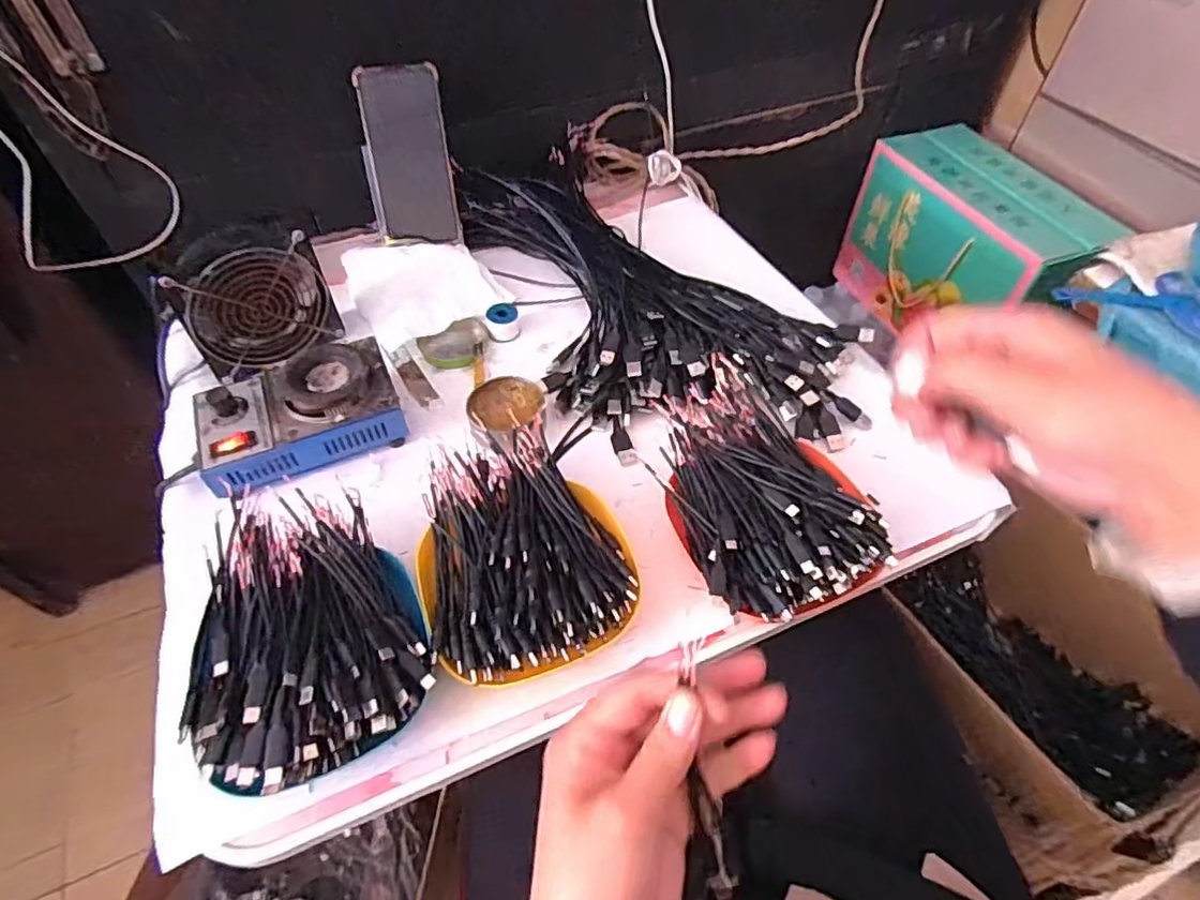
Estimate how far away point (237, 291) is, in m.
0.53
